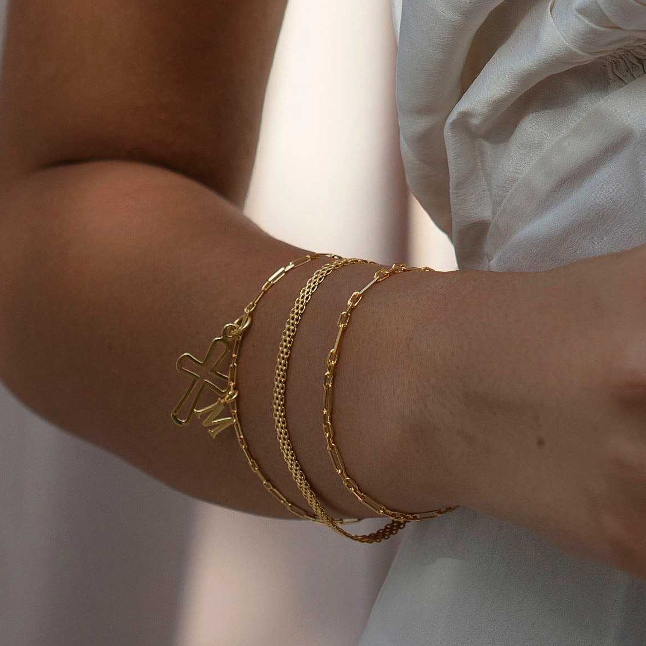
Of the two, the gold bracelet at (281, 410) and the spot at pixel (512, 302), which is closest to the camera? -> The nearer one is the spot at pixel (512, 302).
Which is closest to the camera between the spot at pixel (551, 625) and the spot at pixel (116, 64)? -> The spot at pixel (551, 625).
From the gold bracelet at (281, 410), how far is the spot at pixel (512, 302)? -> Approximately 87 millimetres.
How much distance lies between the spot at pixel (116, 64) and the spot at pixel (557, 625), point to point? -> Straight line: 220 millimetres.
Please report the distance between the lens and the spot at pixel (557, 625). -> The spot at pixel (557, 625) sits about 395 millimetres away.
